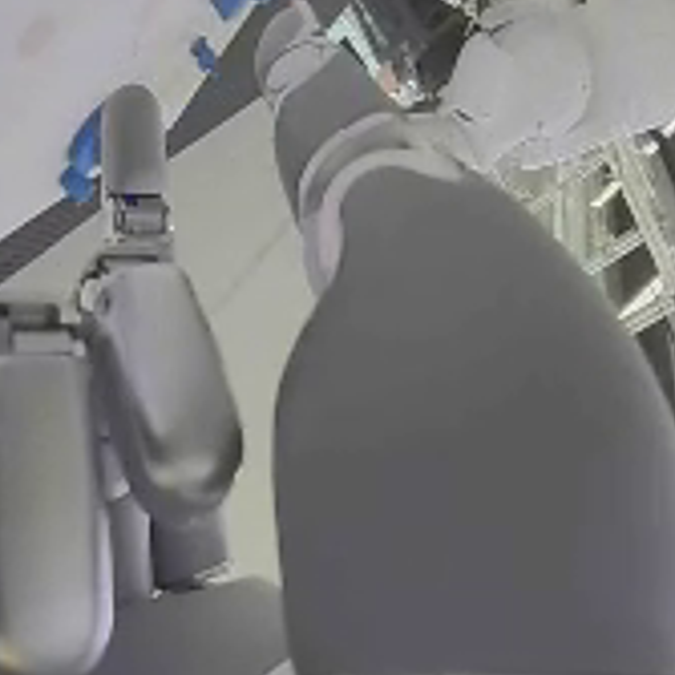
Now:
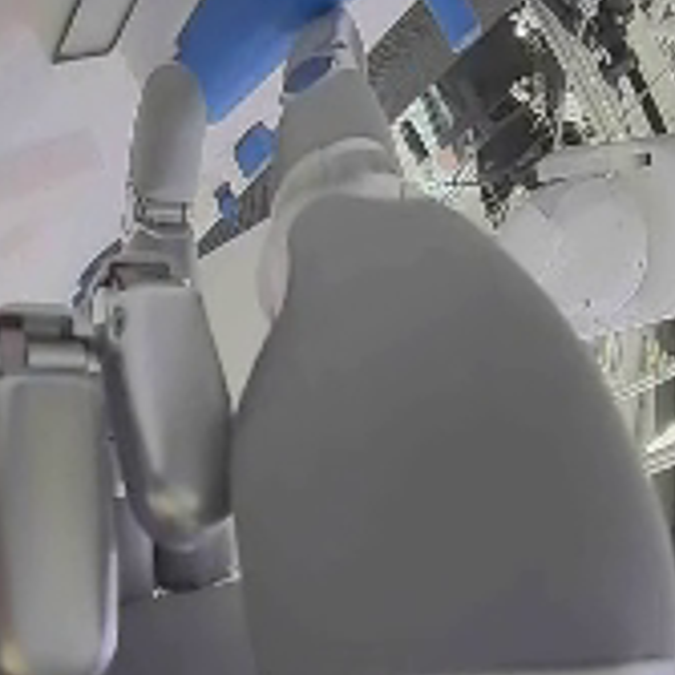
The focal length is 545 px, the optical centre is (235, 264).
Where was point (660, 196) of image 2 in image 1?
[597, 27]
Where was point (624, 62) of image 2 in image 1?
out of view
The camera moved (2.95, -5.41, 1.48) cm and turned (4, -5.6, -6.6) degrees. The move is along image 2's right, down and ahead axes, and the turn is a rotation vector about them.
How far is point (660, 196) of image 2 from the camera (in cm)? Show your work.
Same point in image 1: (597, 27)
Lens distortion: too large to triangulate
Depth ≈ 30.9 cm
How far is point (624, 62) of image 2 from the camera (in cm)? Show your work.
Same point in image 1: out of view, so can't triangulate
Depth ≈ 62.7 cm
